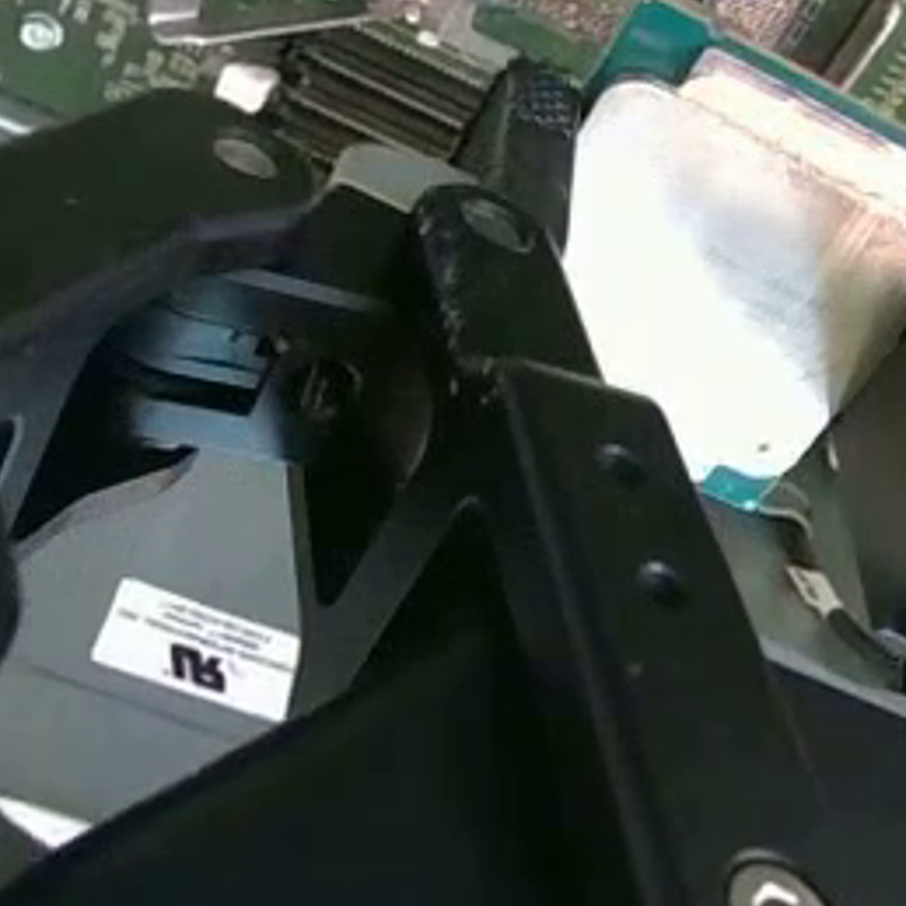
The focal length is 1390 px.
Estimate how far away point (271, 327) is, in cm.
10.2
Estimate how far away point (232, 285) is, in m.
0.098
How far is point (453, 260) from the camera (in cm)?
10.4
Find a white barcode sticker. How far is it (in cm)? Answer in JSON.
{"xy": [208, 655], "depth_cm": 20.8}
